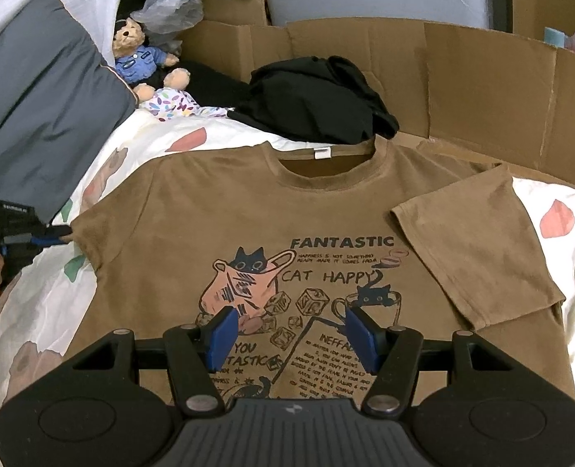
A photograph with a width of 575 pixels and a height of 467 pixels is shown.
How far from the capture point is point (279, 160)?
1.559 feet

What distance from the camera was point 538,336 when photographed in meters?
0.204

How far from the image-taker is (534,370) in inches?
7.27

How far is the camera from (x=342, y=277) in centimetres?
31.0

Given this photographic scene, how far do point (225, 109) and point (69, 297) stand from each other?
1.630 ft

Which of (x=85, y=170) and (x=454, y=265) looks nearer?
(x=454, y=265)

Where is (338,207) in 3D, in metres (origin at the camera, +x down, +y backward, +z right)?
(-0.033, -0.385, 0.064)

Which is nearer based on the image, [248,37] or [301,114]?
[301,114]

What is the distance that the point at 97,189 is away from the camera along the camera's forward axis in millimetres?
518

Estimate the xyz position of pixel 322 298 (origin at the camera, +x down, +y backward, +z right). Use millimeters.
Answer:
(64, -298, 34)

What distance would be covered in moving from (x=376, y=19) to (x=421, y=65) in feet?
0.377

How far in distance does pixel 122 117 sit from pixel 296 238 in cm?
48.1

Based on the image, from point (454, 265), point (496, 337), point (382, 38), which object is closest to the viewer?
point (496, 337)

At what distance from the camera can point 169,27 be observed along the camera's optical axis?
1.942 ft

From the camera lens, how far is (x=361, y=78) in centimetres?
50.4

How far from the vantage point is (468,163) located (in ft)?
1.273

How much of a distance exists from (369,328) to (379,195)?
0.308 m

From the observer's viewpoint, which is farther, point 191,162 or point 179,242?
point 191,162

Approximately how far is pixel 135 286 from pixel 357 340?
0.322 meters

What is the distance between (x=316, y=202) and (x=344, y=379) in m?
0.232

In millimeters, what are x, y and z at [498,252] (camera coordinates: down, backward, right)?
(20, -275, 226)

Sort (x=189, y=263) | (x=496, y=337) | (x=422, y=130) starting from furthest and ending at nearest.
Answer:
(x=422, y=130) → (x=189, y=263) → (x=496, y=337)

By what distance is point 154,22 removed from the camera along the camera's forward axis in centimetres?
56.1
